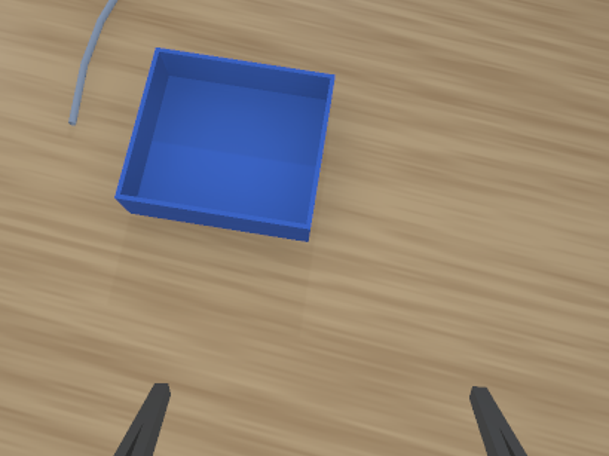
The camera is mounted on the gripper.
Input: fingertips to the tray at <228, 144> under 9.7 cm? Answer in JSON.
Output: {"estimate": false}
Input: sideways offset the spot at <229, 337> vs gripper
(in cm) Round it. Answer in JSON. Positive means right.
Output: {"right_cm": -5}
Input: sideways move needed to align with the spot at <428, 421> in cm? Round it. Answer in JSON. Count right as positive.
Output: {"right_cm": 6}
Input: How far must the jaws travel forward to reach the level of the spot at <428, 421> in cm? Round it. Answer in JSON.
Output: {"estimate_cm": 8}
